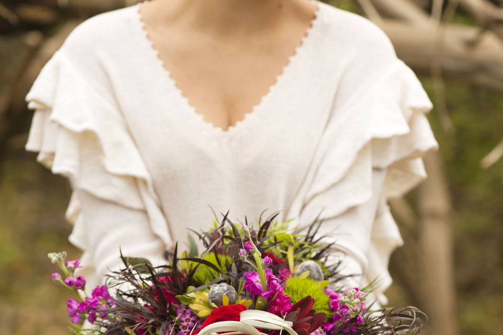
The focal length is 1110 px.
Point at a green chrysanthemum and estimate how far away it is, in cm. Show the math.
Pixel: (306, 290)
Edges: (286, 280), (332, 312)
Apparent size = √((332 − 286)² + (312 − 280)²) = 56 px
Real size ≈ 6.1 cm
Distance from the camera = focal length × real size ÷ apparent size = 1110 × 6.1 ÷ 56 = 120.9 cm
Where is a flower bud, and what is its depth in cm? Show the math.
Pixel: (312, 270)
Edges: (298, 265), (324, 276)
Apparent size = √((324 − 298)² + (276 − 265)²) = 28 px
Real size ≈ 3.2 cm
Distance from the camera = focal length × real size ÷ apparent size = 1110 × 3.2 ÷ 28 = 126.9 cm
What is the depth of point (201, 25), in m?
1.55
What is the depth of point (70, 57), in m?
1.56
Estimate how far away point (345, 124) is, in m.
1.54
